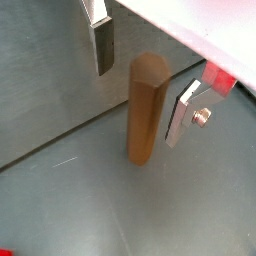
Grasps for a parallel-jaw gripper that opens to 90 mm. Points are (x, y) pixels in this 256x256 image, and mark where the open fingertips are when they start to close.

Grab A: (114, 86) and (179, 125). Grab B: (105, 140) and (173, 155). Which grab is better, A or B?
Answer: A

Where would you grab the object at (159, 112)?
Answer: [[116, 97], [174, 111]]

